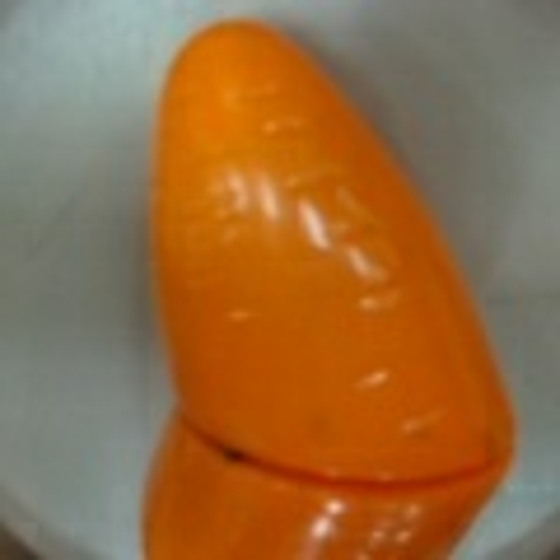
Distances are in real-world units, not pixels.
Euclidean distance point [338, 231] to point [137, 422]	5.3 centimetres
farther from lens, point [119, 315] or point [459, 394]	Point [119, 315]
range offset point [137, 422] behind point [445, 431]	3.8 centimetres
point [319, 240] camera depth	6.3 centimetres
Euclidean point [445, 431]–point [450, 263]	1.7 centimetres
straight-line distance point [119, 315] to point [459, 394]	5.1 centimetres
